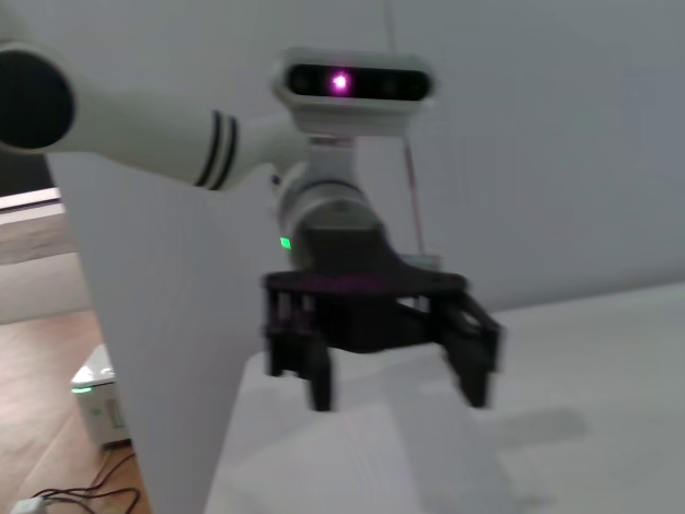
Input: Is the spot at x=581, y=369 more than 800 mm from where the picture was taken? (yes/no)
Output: No
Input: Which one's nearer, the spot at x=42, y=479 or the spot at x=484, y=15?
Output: The spot at x=484, y=15
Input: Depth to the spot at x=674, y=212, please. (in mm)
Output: 748 mm
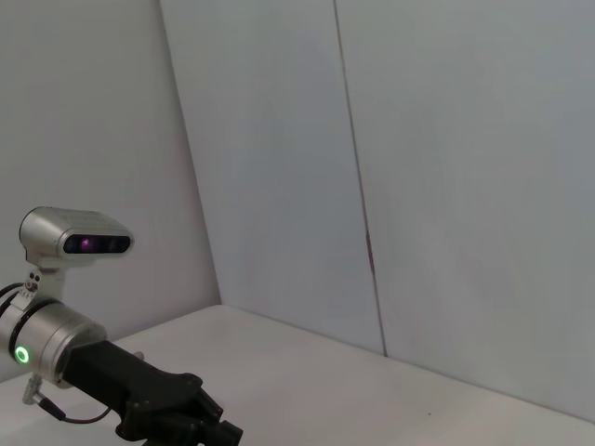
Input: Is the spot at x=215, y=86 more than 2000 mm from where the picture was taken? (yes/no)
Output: No
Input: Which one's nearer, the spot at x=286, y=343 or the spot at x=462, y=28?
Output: The spot at x=462, y=28
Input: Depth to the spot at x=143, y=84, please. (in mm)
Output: 879 mm
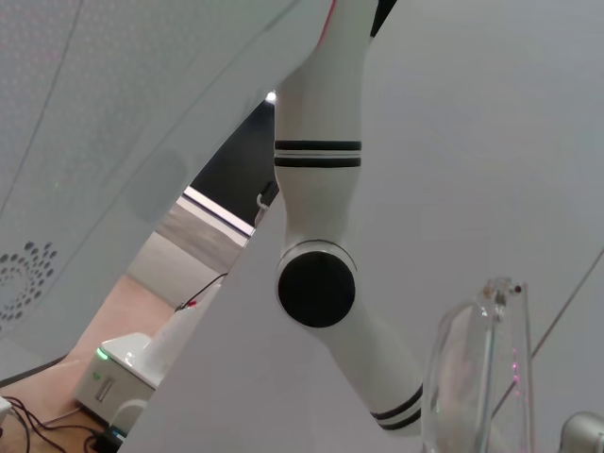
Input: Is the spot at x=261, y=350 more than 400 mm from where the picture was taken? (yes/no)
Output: Yes
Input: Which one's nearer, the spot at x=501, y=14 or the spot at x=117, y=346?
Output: The spot at x=501, y=14
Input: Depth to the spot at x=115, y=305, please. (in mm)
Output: 3394 mm
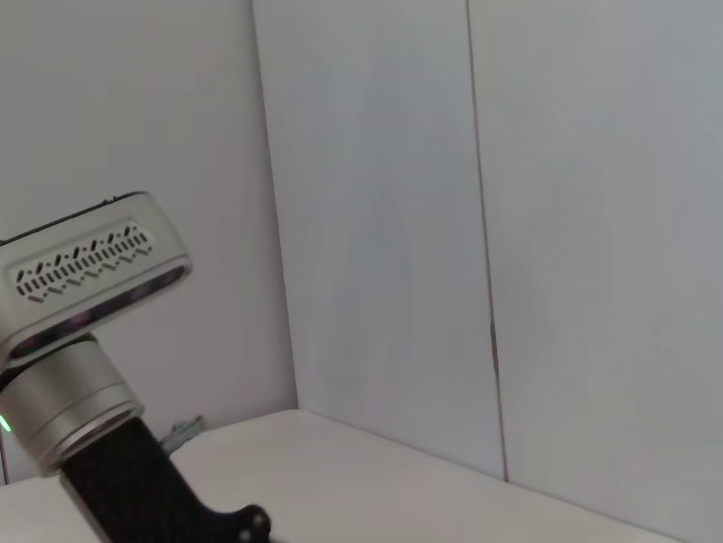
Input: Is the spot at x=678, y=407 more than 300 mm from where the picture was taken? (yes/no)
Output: Yes
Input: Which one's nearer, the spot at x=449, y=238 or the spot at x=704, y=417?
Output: The spot at x=704, y=417
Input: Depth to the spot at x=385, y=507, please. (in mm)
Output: 626 mm
